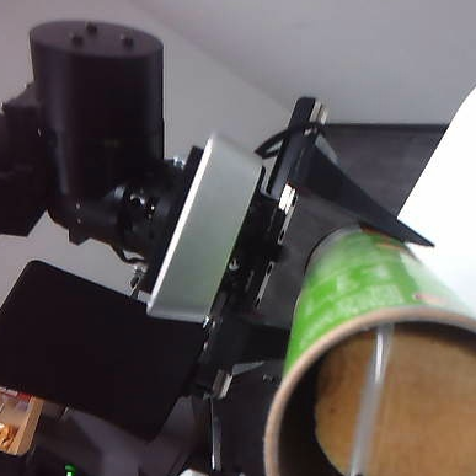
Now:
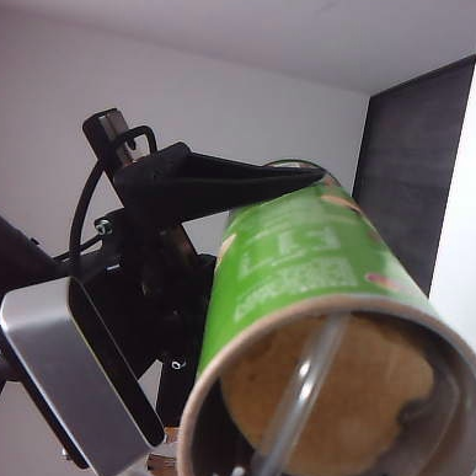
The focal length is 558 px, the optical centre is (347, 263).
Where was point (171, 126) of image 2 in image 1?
hidden
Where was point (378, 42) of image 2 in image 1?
[338, 77]
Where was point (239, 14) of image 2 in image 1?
out of view
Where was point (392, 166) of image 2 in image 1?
hidden
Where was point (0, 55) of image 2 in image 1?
out of view
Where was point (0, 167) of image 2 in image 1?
out of view
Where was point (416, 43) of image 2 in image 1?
[372, 93]
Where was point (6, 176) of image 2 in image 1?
out of view
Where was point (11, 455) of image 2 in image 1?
out of view
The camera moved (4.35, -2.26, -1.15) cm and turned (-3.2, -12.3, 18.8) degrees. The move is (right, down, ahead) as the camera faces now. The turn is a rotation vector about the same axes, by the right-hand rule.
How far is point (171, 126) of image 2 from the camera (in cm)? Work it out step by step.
Match in image 1: hidden, so can't triangulate
Depth ≈ 245.8 cm
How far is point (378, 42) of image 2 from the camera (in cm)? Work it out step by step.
Match in image 1: (338, 77)
Lens distortion: small
Without the rotation = (338, 77) rotated by (3.2, 12.3, -18.8) degrees = (391, 34)
Disparity in x = 391 − 378 = 13 px
Pixels from centre = 391 − 347 = 44 px
Depth = (focal length × move right − pixels from centre × move ahead) / disparity = (558 × 4.35 − 44 × (-1.15)) / 13 = (2427.3 − (-50.6)) / 13 = 2477.9 / 13 = 190.6 cm
